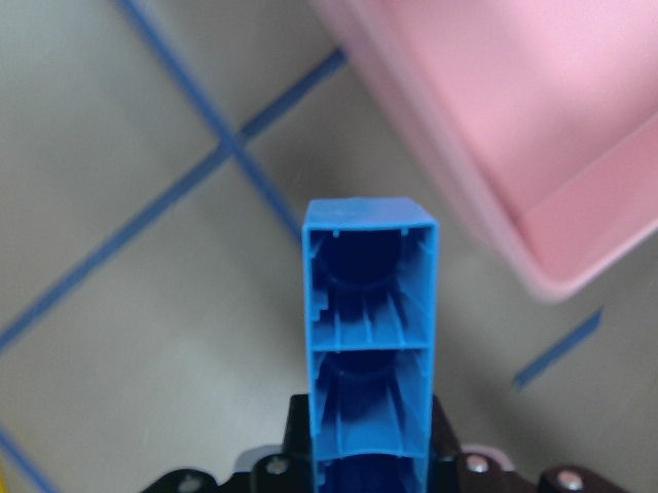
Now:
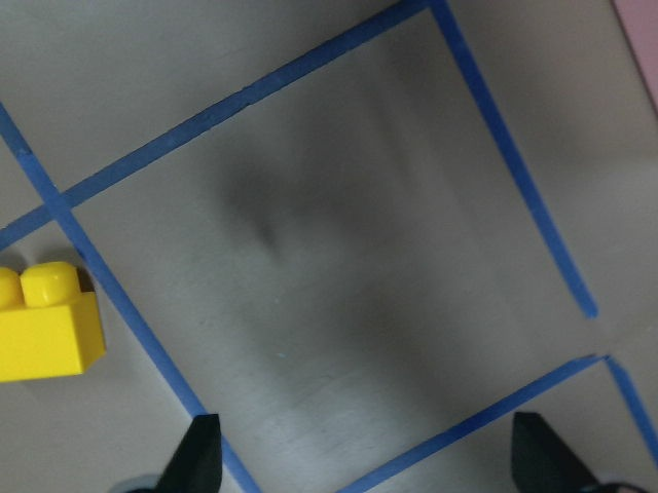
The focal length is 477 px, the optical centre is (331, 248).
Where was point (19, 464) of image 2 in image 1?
out of view
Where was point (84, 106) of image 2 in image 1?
out of view
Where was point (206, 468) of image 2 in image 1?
on the gripper
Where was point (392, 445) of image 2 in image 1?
out of view
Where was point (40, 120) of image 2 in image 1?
out of view
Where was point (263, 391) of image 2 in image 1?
out of view
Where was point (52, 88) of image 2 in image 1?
out of view
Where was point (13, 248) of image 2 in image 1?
out of view
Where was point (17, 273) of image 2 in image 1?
out of view
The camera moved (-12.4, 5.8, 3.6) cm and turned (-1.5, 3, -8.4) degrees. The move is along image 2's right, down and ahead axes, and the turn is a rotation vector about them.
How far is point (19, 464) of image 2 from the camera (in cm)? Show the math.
In image 1: out of view, so can't triangulate
Depth by eye ~ 28.9 cm
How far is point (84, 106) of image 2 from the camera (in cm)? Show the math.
In image 1: out of view, so can't triangulate
Depth by eye ~ 25.8 cm
